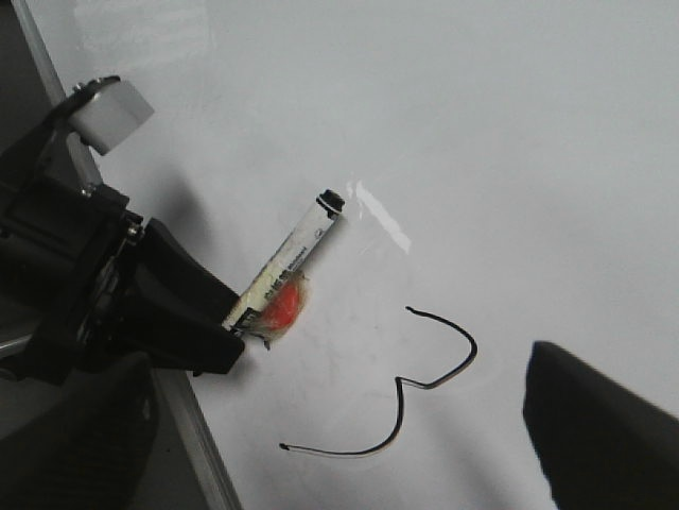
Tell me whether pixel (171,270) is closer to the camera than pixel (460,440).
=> nope
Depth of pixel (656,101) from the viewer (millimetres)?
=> 236
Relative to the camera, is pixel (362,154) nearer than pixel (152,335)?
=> nope
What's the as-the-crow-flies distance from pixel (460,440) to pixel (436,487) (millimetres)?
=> 24
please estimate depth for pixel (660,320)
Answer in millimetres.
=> 213
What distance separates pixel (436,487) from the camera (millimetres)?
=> 241
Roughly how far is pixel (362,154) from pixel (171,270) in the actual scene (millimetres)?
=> 130
